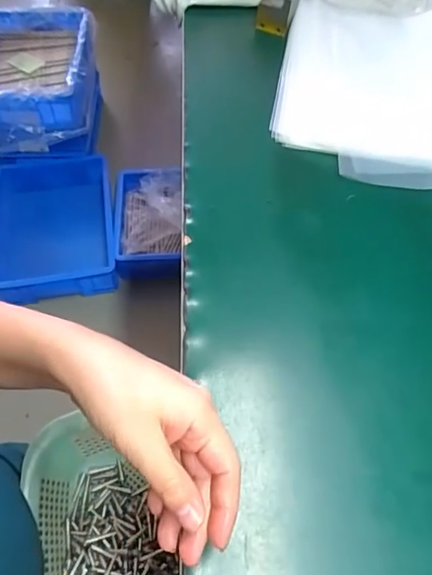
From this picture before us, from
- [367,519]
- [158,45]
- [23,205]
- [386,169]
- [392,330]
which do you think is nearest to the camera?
[367,519]

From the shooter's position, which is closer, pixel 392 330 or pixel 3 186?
pixel 392 330

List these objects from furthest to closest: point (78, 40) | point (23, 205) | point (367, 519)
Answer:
point (23, 205), point (78, 40), point (367, 519)

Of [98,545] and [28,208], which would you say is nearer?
[98,545]

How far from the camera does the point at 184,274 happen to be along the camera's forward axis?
408 millimetres

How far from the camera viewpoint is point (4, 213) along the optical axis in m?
1.386

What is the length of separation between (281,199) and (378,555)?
292 millimetres

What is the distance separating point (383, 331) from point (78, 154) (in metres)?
1.091

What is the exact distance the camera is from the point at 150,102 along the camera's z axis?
1712 millimetres

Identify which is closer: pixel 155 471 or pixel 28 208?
pixel 155 471

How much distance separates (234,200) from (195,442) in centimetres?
24.8

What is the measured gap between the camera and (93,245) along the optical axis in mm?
1480

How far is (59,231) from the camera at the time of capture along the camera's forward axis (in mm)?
1447

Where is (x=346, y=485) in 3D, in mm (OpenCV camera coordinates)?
(88, 132, 335)

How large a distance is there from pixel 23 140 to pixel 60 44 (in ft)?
1.022

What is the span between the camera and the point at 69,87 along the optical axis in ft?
3.679

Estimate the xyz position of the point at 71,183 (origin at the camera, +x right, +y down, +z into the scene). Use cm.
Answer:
(-41.3, -30.1, 134.0)

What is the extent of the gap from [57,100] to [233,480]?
3.555 ft

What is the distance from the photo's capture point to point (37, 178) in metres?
1.322

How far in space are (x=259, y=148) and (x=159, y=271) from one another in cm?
72.3

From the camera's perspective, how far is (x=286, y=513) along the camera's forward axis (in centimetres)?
32.7

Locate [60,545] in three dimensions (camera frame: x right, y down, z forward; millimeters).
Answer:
(-130, 214, 421)

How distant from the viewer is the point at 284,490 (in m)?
0.334
